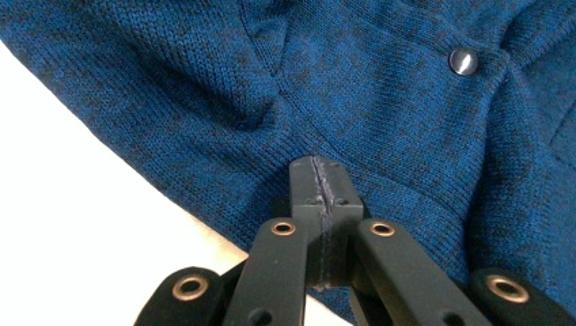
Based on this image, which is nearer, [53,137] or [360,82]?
[53,137]

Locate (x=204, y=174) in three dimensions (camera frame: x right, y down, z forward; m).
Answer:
(-0.031, 0.005, 0.113)

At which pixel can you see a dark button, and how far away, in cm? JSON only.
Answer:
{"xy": [463, 61], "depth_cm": 14.0}

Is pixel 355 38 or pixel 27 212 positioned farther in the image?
pixel 355 38

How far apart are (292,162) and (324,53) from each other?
0.060m

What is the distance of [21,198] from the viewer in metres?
0.103

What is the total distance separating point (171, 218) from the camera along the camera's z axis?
0.110 metres

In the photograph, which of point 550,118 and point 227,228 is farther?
point 550,118

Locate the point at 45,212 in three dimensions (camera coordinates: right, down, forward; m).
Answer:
(-0.086, 0.018, 0.104)

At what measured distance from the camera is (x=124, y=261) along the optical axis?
4.07 inches

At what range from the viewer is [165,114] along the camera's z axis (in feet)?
0.380

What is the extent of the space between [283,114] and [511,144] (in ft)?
0.332

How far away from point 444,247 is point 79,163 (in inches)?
5.44

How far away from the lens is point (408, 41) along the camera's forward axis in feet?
0.456

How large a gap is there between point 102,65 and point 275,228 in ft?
0.325

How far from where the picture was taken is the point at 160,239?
10.7cm

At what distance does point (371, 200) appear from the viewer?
0.333 feet

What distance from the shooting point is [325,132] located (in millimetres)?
123
